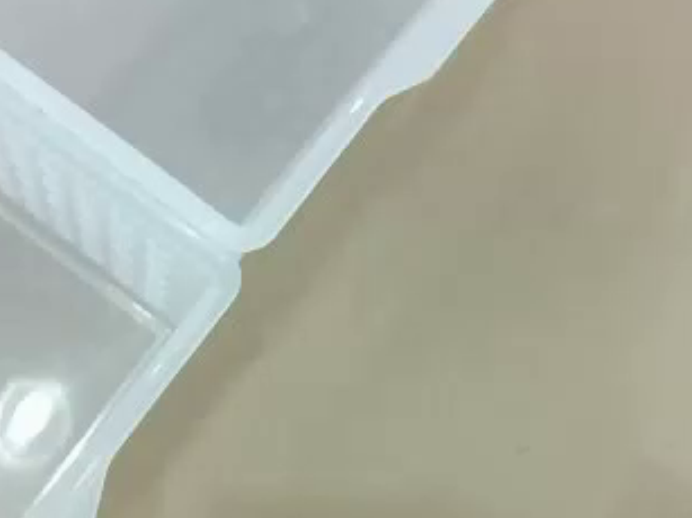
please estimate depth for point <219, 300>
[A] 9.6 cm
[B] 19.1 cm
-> [B] 19.1 cm
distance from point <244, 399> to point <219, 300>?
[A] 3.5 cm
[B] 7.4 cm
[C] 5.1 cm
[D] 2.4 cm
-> [B] 7.4 cm
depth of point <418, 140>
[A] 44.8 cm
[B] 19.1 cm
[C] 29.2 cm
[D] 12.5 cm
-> [C] 29.2 cm
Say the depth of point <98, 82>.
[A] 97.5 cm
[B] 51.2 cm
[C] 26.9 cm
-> [C] 26.9 cm
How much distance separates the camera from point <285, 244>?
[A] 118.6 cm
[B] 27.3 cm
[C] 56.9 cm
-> [B] 27.3 cm
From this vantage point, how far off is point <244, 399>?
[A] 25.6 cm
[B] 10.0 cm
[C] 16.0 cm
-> [A] 25.6 cm
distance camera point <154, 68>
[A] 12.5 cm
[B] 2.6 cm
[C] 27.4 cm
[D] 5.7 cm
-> [C] 27.4 cm
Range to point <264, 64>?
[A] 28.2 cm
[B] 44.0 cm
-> [A] 28.2 cm
